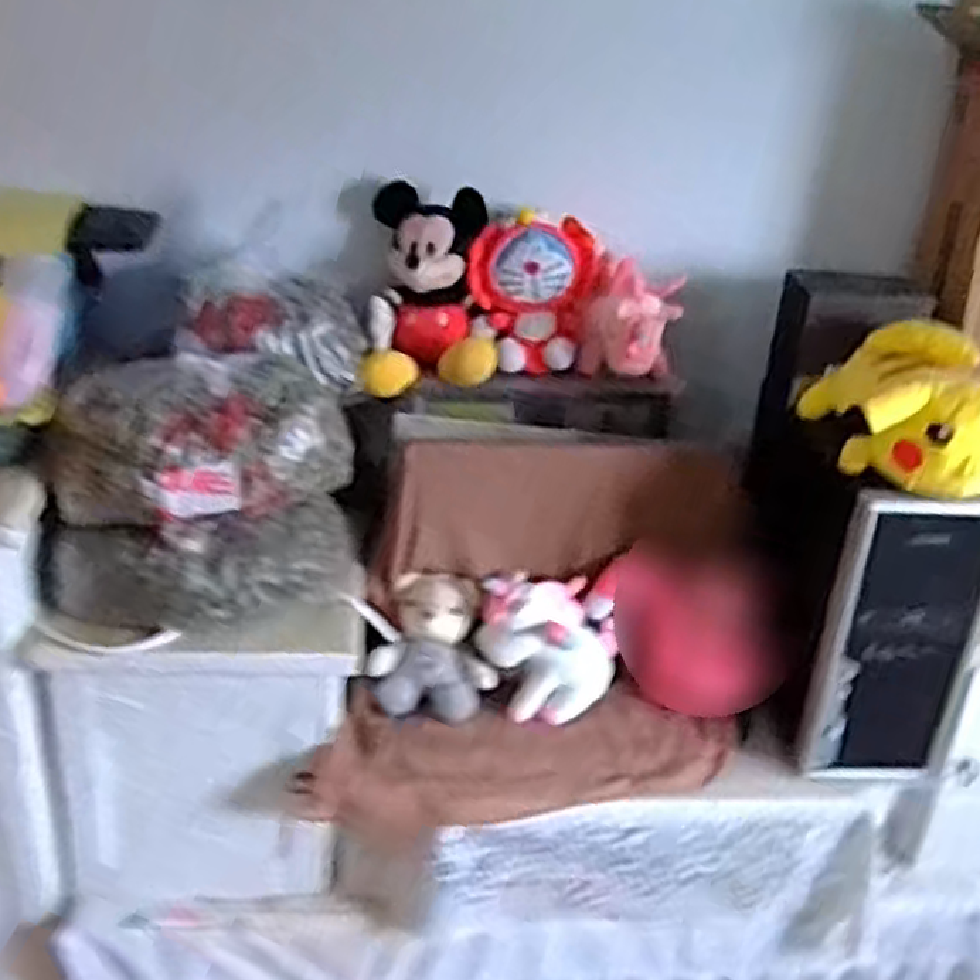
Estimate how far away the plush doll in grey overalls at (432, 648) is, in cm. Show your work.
Edge pixels: (442, 572), (442, 721)
Real span ≈ 19.9 cm
Apparent span = 721 − 572 = 149 px
Focal length ≈ 1030 px
Distance = focal length × real span / apparent span = 1030 × 19.9 / 149 = 137.6 cm
